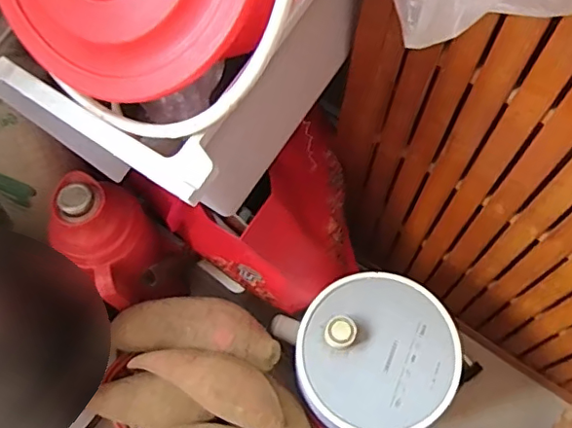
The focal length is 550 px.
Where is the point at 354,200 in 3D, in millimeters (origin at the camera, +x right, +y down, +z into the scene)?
(104, -20, 845)

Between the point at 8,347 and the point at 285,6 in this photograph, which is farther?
the point at 8,347

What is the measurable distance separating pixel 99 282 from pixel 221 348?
0.178 metres

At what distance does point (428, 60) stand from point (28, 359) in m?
0.582

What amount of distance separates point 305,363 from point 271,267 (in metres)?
0.123

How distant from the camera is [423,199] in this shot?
71.9cm

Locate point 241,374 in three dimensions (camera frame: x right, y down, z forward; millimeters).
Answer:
(-54, 196, 674)

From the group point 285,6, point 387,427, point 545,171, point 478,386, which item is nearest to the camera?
point 285,6

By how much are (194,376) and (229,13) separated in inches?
18.45

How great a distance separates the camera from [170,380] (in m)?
0.681

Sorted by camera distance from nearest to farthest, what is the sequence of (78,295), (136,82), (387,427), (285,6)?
(285,6) < (136,82) < (387,427) < (78,295)

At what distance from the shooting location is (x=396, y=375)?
653mm

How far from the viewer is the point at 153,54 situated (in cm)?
37.9

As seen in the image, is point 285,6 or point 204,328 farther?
point 204,328

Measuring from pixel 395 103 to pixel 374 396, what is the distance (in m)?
0.337

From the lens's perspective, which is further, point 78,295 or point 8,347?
point 78,295

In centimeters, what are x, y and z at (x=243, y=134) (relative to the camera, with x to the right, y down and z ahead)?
(-3.8, -7.0, 48.9)

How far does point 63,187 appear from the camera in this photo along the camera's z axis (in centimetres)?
67.5

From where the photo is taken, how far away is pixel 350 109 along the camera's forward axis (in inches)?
26.66

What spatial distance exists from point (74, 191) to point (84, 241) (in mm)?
65

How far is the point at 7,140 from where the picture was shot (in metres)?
0.652

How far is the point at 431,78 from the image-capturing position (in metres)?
0.556

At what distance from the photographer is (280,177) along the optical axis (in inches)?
24.54
